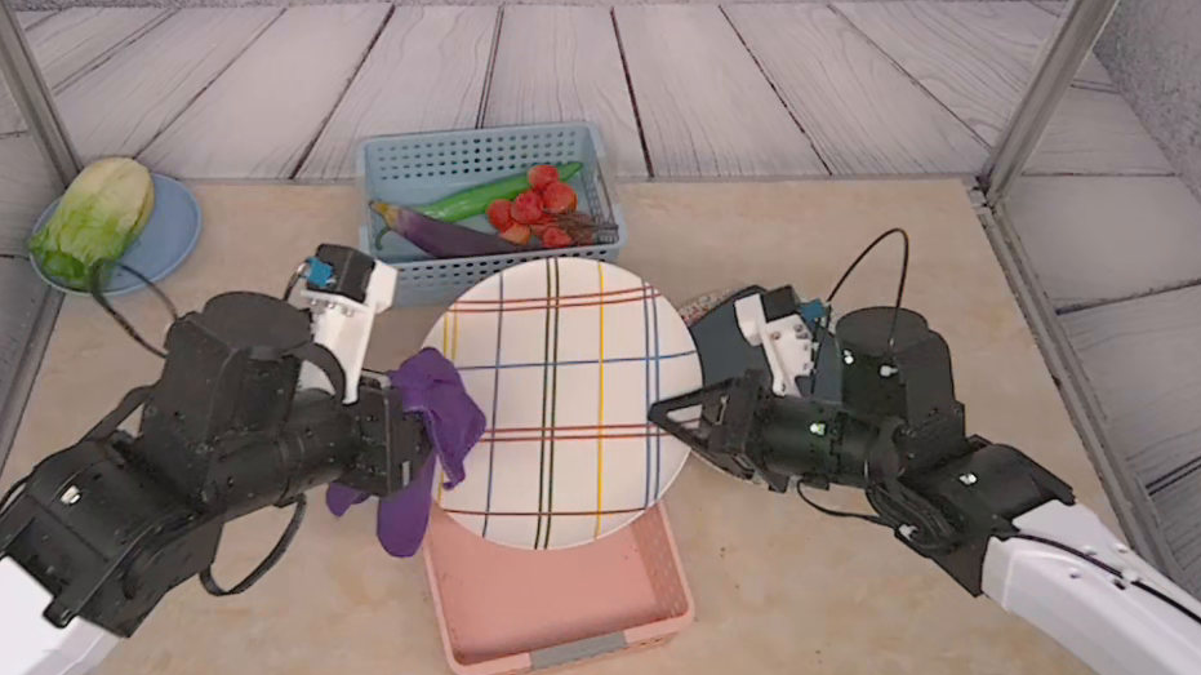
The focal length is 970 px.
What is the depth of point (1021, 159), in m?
1.212
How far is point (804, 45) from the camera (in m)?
1.124
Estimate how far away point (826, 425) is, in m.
0.671
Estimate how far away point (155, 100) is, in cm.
118.1
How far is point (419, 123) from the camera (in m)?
1.205
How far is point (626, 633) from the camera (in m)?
0.789
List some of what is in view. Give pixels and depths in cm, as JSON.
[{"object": "green cucumber", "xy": [461, 207], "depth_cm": 118.4}]
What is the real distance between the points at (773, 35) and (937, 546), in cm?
68.6
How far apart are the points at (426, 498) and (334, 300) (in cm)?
28.0
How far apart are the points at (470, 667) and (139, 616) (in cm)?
36.8
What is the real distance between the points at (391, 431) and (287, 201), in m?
0.726
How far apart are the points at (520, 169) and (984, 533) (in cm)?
75.9
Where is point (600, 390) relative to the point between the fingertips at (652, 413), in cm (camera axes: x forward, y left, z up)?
2.3, 3.8, 1.5
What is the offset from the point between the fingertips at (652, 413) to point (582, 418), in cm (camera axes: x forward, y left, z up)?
1.7, 5.4, -0.7
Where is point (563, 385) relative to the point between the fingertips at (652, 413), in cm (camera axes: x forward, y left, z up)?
4.0, 6.7, 1.7
